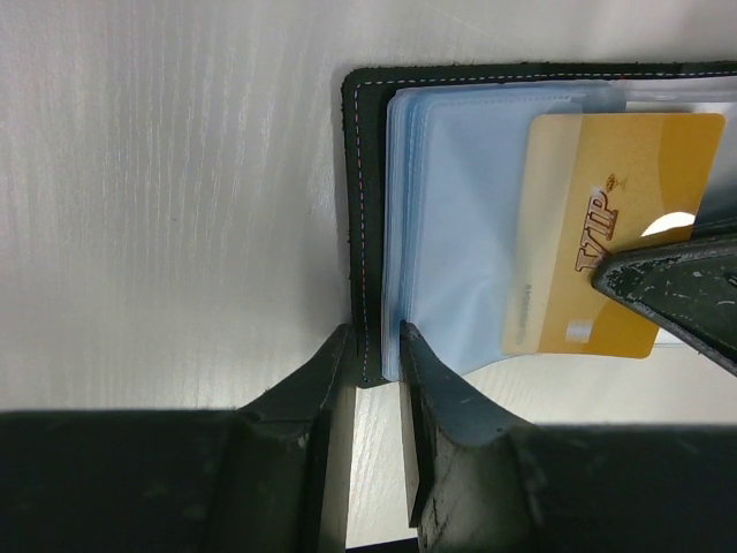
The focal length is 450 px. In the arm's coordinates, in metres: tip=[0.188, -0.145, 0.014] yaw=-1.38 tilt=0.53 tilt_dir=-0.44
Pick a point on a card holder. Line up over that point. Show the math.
Card holder: at (370, 89)
Where the gripper would land: (377, 335)
Error right in the picture ~ -0.002 m
Error up in the picture ~ 0.076 m
Picture right, in the arm's axes = (cos(yaw), sin(yaw)) = (cos(-1.38), sin(-1.38)) = (0.190, -0.982)
Picture up, in the arm's axes = (-sin(yaw), cos(yaw)) = (0.982, 0.190)
Move = error right * picture right + error up * picture up = -0.002 * (0.190, -0.982) + 0.076 * (0.982, 0.190) = (0.074, 0.016) m
Goal = tip + move = (0.188, -0.145) + (0.074, 0.016) = (0.262, -0.129) m
Length of the move = sqrt(0.074**2 + 0.016**2) = 0.076 m
Lined up before the move (within 0.02 m)? 0.076 >= 0.02, so no
